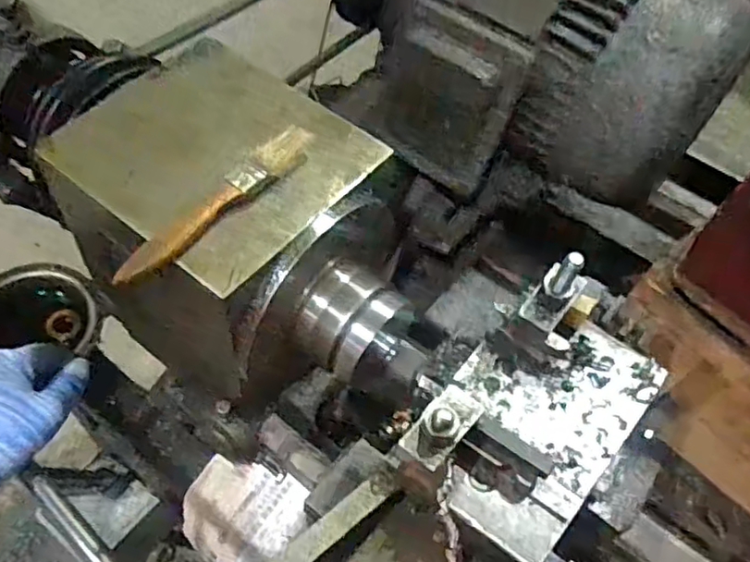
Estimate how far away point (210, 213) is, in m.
0.379
